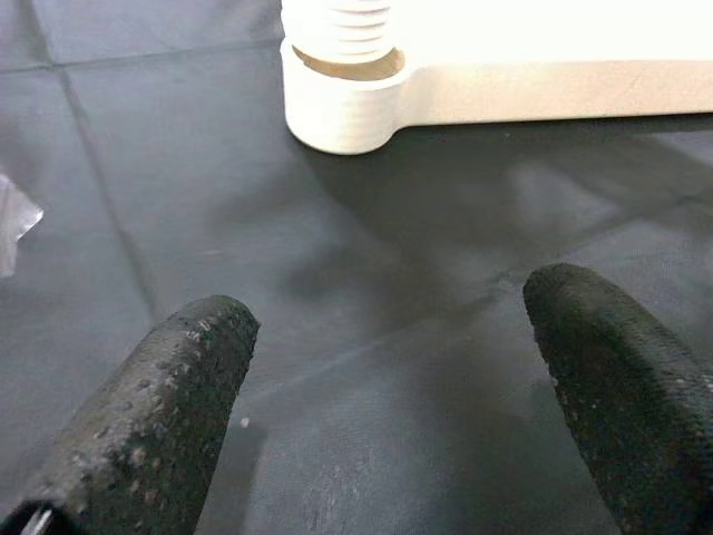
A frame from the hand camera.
Q1. Along the viewing direction, how far away is pixel x=134, y=71? Reply in plain English.
A1. From the viewpoint of this photo, pixel x=134, y=71 is 22.7 centimeters away.

Q2. Estimate the distance between the camera and pixel x=135, y=450. Reply in plain English.
A2. From the look of it, pixel x=135, y=450 is 5.9 centimeters from the camera.

Q3. Is pixel x=88, y=32 at less than 20 centimeters from the camera?
A3. no

